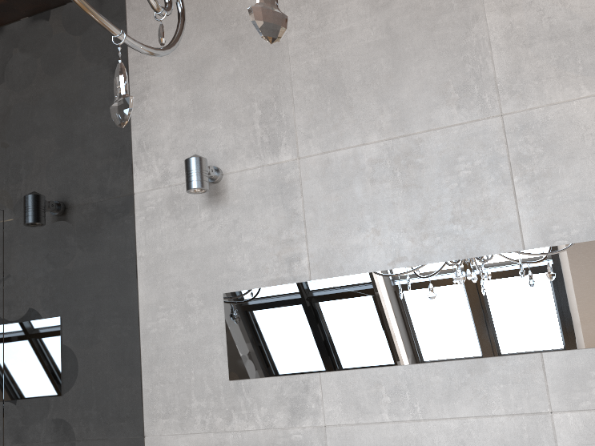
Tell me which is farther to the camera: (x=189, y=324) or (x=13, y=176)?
(x=189, y=324)

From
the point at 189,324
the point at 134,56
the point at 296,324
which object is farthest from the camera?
the point at 134,56

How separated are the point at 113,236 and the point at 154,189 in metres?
0.32

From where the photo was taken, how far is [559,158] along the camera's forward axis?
2696 millimetres

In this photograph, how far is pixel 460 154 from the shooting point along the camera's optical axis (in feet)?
9.32

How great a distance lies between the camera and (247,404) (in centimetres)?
302

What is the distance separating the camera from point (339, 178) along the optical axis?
3.02 m

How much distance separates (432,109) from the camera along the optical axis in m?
2.91

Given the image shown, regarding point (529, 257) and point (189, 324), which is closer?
point (529, 257)

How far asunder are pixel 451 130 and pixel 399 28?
0.52m

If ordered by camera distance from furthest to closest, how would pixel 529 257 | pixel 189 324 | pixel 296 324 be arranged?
pixel 189 324, pixel 296 324, pixel 529 257

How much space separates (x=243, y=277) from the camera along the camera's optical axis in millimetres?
3123

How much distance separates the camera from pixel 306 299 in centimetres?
298

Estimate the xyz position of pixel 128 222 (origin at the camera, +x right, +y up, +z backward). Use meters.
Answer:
(-0.80, 0.00, -3.34)

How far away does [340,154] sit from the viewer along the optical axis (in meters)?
3.04

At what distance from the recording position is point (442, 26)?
295cm

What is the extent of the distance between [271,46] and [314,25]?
0.73 feet

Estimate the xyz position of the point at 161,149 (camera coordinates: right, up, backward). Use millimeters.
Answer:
(-655, 355, -3398)

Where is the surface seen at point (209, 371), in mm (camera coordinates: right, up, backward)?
(-386, -648, -3111)

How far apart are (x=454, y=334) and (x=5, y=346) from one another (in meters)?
1.65

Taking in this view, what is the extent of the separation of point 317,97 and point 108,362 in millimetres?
1462

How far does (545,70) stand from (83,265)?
6.66 ft

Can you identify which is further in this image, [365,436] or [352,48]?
[352,48]
